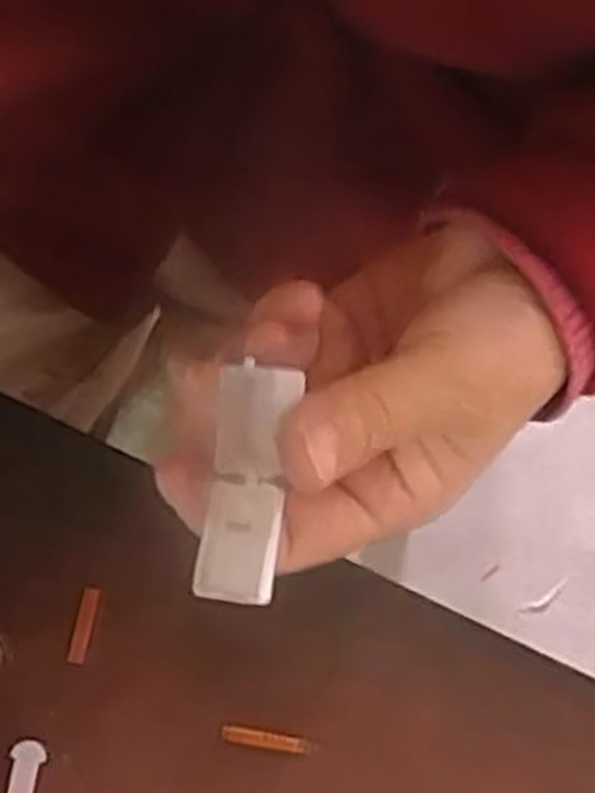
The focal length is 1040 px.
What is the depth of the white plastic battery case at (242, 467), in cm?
24.7
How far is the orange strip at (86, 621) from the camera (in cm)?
30.8
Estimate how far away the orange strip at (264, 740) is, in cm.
30.2
